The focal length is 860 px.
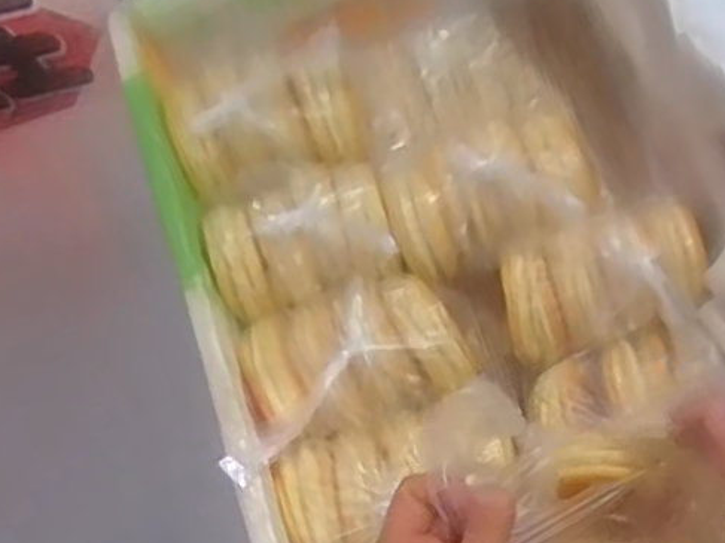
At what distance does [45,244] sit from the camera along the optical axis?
3.887ft

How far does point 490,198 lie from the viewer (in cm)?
65.6

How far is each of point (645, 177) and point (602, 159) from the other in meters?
0.053

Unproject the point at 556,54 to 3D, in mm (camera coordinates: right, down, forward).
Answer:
(182, -200, 804)

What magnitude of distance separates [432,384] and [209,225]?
21.4cm

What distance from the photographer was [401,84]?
31.89 inches

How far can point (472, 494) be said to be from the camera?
1.385 feet

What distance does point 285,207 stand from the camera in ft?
2.242

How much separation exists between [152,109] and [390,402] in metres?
0.303

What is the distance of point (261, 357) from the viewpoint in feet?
2.131

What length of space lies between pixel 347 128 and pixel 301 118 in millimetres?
39

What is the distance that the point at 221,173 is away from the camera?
0.725m

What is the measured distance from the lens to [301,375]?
642mm

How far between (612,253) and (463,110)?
0.787 feet

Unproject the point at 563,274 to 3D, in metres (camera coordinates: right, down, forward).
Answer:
(0.152, 0.002, 0.637)

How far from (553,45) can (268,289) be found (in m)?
0.354

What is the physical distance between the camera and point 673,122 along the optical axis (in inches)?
26.33

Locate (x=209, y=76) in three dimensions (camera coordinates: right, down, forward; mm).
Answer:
(-117, -153, 737)

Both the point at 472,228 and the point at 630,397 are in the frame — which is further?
the point at 472,228
